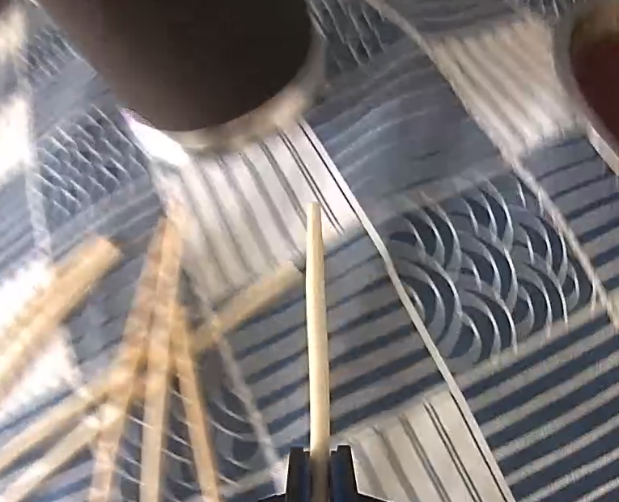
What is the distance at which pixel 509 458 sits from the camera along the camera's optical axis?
0.495 feet

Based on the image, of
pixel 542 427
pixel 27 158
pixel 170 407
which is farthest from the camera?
pixel 27 158

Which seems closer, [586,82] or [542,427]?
[542,427]

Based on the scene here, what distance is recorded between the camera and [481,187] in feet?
0.635

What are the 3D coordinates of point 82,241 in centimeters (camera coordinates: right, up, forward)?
(-10.7, 0.8, 22.0)

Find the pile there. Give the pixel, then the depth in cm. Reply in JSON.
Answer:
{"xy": [116, 383], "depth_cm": 18.8}

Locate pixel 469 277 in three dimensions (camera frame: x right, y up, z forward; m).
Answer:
(0.060, -0.009, 0.180)

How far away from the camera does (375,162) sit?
8.13 inches

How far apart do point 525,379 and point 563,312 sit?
0.099 feet

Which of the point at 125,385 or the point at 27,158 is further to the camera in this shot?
the point at 27,158

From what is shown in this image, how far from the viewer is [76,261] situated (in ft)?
0.708

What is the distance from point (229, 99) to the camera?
20.7 centimetres

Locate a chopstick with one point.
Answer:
(317, 328)

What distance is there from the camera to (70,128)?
0.254 m

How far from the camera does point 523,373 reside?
0.531 ft

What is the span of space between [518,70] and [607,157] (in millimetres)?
60

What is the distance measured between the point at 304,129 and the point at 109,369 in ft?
0.439

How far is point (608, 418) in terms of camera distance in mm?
149

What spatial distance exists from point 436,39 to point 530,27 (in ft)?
0.173
